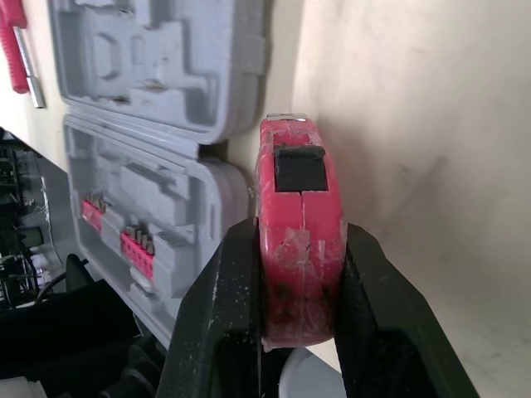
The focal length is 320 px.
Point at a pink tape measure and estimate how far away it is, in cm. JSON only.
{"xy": [299, 241], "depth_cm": 6.5}
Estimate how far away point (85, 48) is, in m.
0.225
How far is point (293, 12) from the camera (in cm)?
11.0
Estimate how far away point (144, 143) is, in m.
0.161
